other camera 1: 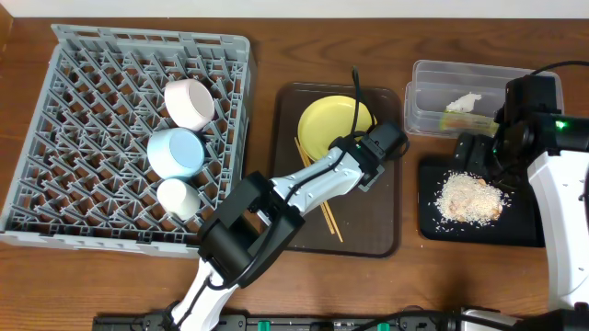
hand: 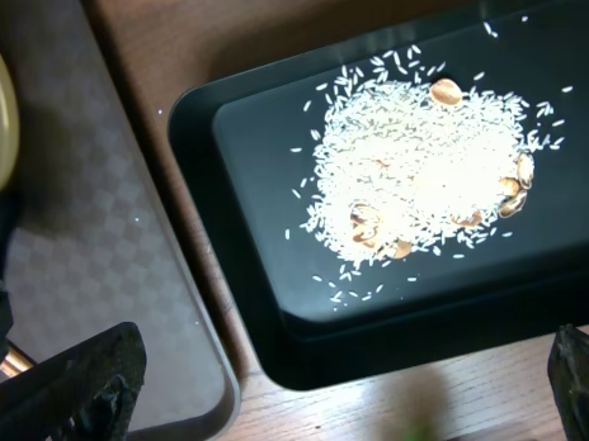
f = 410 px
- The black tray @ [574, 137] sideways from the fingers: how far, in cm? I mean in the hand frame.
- It's 13.6 centimetres right.
